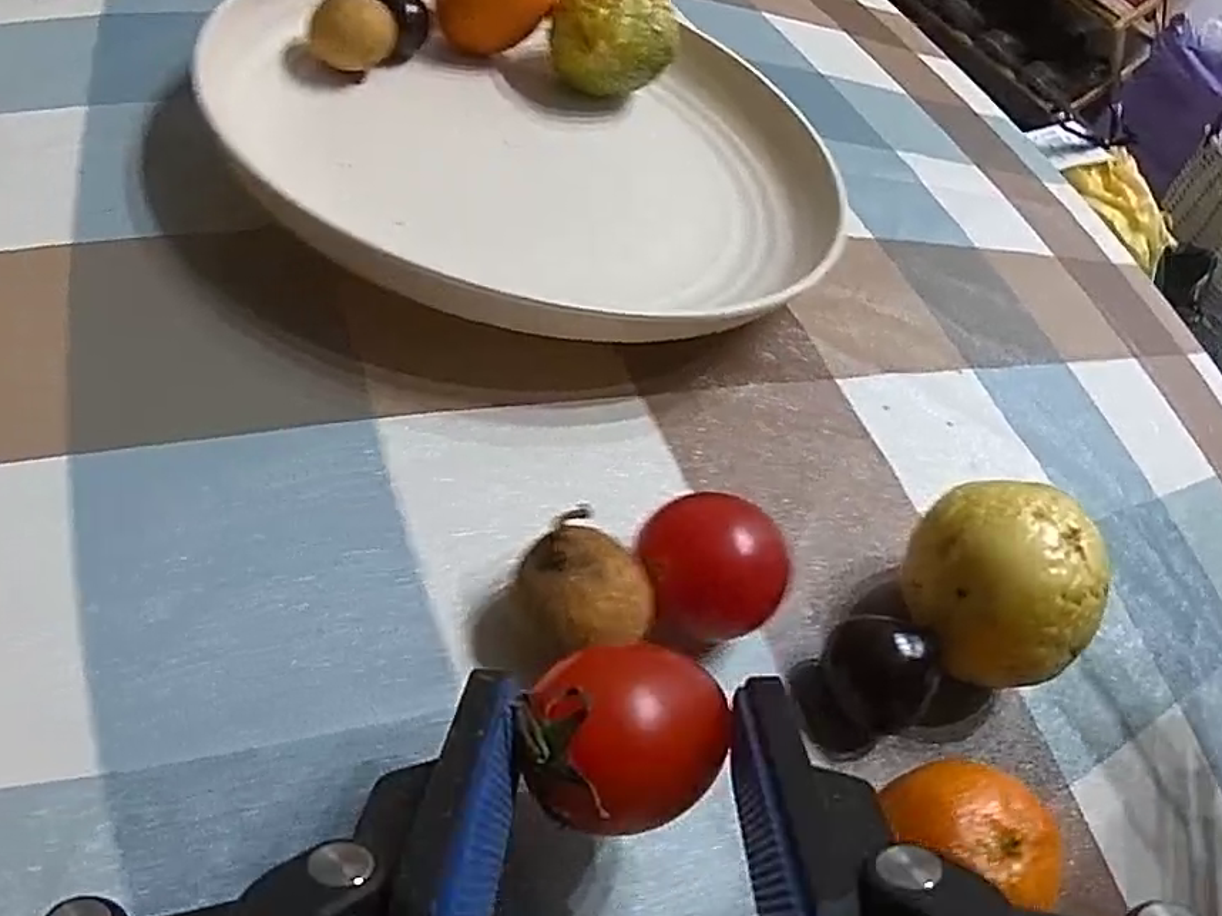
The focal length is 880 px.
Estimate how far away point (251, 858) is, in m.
0.12
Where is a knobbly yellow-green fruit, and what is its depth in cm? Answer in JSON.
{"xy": [613, 19], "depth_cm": 25.6}
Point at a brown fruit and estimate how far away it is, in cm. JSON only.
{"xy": [580, 584], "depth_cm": 14.7}
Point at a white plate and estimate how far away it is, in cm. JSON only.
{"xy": [509, 198], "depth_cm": 23.8}
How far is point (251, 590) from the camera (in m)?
0.15
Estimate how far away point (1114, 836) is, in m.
0.18
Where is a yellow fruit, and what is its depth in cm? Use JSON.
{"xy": [1007, 564], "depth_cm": 16.3}
